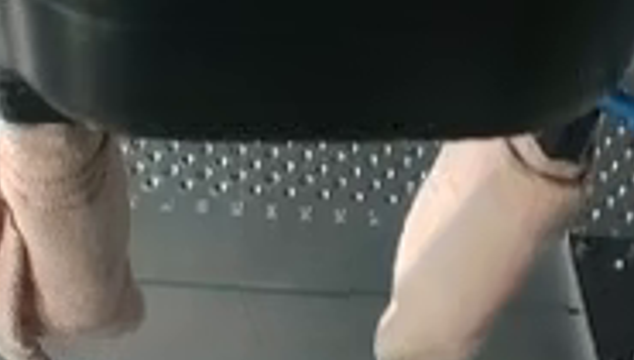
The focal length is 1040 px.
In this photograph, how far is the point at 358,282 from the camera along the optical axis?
0.570 m

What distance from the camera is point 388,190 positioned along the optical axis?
620mm

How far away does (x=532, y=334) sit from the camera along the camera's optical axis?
1.861 feet

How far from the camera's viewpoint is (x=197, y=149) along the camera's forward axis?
0.618 meters

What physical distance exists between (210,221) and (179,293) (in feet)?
0.174

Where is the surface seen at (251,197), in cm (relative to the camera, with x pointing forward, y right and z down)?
(60.0, -3.7, 1.0)

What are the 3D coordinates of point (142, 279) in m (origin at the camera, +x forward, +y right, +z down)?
(0.549, -0.093, 0.053)

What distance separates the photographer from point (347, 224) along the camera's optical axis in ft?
1.962

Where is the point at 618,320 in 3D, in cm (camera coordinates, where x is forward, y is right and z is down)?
(57.7, 16.1, 7.6)

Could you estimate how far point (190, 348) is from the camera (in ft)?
1.724

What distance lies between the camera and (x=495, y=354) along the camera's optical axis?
1.820 ft

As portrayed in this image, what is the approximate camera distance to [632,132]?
2.249 ft

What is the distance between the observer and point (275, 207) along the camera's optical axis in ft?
1.960
